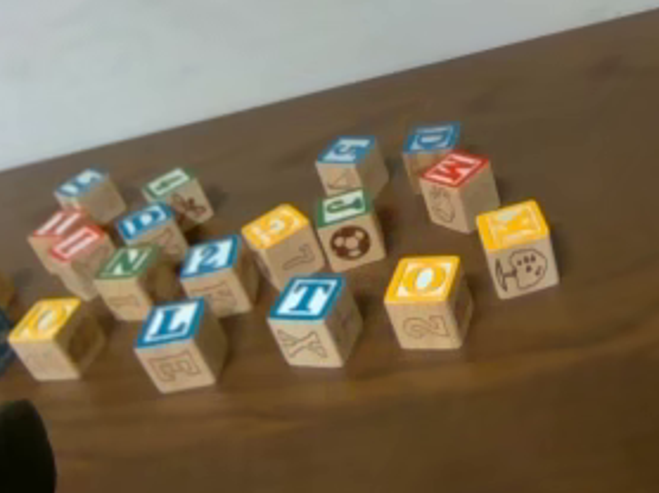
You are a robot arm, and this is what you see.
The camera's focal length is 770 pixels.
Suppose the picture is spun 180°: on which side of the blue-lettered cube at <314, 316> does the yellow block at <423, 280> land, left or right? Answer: Left
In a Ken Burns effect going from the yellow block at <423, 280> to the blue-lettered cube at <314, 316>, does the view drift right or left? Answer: Left
